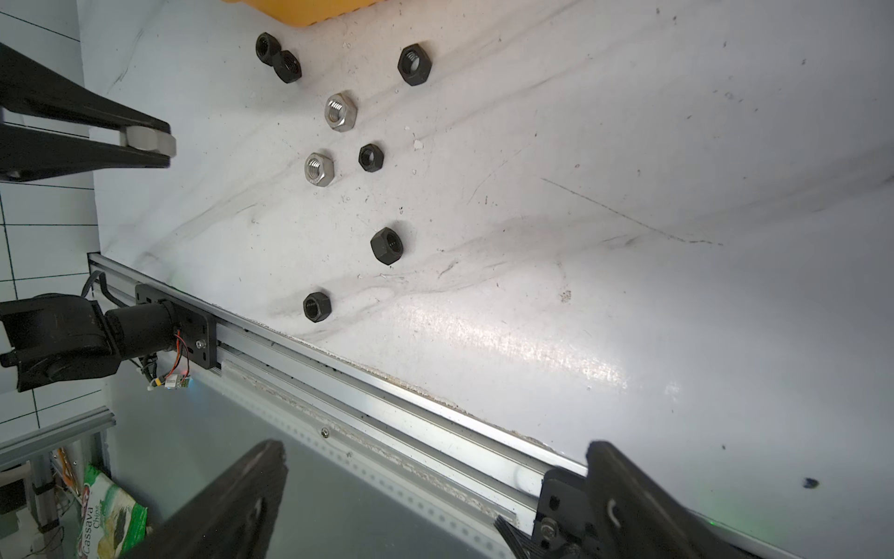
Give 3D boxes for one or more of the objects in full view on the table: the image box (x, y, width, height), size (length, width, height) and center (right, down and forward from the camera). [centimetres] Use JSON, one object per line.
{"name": "black hex nut", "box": [371, 227, 32, 38], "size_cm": [2.5, 1.3, 2.3], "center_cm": [-4.5, -2.4, 24.3]}

